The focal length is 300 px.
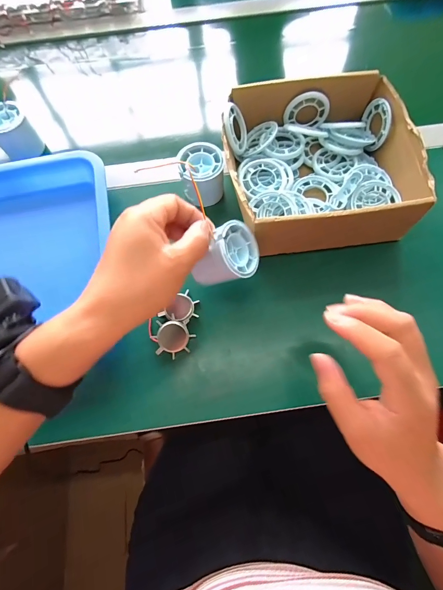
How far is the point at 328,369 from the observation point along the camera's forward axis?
0.748 feet

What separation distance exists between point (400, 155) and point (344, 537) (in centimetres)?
45.7

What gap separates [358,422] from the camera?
0.712 ft

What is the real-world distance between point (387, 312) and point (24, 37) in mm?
717

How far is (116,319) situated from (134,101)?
59.5 centimetres

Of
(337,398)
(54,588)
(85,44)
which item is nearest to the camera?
(337,398)

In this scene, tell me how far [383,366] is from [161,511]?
1.196 feet

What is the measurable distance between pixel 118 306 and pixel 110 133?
1.858ft

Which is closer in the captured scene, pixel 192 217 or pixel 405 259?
pixel 192 217

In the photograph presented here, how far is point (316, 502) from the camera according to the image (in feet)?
1.25

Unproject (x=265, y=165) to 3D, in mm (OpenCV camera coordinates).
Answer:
(54, -158, 364)

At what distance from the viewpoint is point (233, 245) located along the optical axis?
29.5cm

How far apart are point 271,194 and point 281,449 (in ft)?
1.09

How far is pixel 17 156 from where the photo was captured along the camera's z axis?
0.42m

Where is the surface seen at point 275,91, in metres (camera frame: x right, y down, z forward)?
(0.068, -0.255, 0.374)

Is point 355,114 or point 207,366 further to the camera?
point 355,114

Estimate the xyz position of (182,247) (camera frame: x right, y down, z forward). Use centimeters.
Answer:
(-2.9, -3.7, 23.1)

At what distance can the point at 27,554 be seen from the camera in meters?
0.70

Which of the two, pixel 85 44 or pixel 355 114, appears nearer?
pixel 355 114

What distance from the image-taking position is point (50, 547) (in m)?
0.77

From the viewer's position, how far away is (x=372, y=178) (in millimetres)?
367

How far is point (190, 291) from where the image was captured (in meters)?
0.34

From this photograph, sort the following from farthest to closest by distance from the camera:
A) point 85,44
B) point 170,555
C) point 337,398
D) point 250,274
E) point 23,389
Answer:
point 85,44, point 170,555, point 250,274, point 337,398, point 23,389
